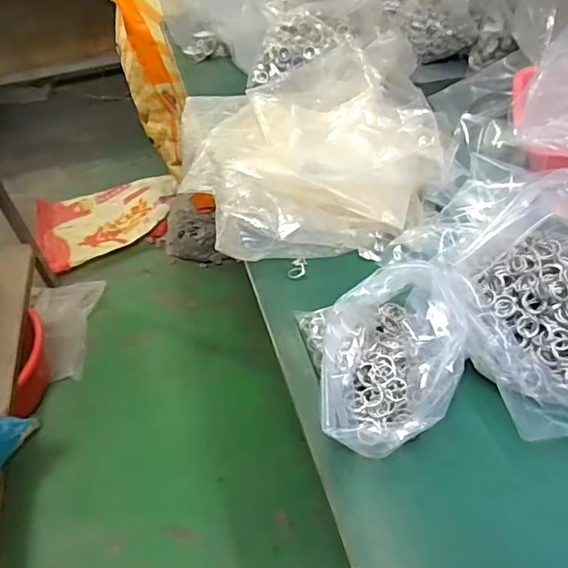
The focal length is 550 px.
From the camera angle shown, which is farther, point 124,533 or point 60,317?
point 60,317

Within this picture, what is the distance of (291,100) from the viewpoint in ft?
3.051

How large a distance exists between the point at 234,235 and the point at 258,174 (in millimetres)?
87

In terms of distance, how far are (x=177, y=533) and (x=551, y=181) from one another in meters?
1.020

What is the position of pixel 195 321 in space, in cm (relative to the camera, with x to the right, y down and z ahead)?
(-24.3, 10.3, 152.1)

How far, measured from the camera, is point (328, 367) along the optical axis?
18.58 inches

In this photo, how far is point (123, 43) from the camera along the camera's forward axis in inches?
58.71

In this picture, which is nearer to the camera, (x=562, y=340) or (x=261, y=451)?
(x=562, y=340)

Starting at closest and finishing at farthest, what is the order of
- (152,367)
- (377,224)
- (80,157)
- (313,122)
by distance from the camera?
(377,224)
(313,122)
(152,367)
(80,157)

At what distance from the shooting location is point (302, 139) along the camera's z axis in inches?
33.89

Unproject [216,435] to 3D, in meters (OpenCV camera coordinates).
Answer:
(-0.161, 0.360, 1.325)

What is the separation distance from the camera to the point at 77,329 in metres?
1.578

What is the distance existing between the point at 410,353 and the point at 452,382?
73mm

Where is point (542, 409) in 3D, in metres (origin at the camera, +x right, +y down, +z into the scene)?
(0.223, 0.107, 0.468)

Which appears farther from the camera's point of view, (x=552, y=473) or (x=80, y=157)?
(x=80, y=157)

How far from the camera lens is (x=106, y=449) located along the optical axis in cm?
133.9

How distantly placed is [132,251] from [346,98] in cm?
115.2

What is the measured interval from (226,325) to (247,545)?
552mm

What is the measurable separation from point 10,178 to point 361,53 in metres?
2.058

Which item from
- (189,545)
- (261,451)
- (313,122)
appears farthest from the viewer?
(261,451)

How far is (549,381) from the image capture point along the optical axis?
0.482m

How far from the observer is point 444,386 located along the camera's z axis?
0.444 metres

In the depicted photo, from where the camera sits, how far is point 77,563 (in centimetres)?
115.6
